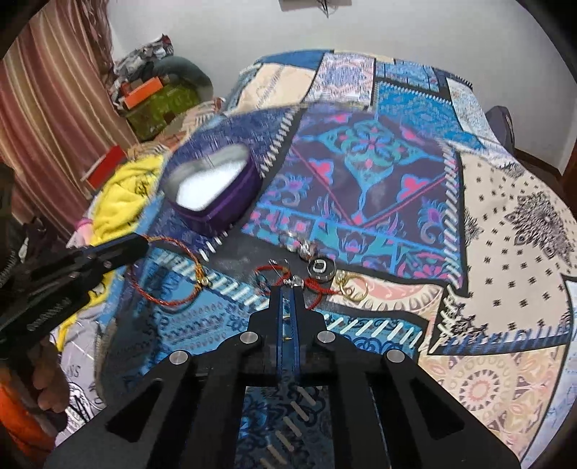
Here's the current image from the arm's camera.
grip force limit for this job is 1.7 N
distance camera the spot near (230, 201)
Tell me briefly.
Estimated at 187 mm.
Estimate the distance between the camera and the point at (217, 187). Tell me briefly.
202 mm, roughly.
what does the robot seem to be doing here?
picking up or sorting small jewelry
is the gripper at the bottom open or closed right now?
it looks closed, or very nearly so.
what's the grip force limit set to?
1.7 N
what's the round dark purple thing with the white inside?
a bowl or cup
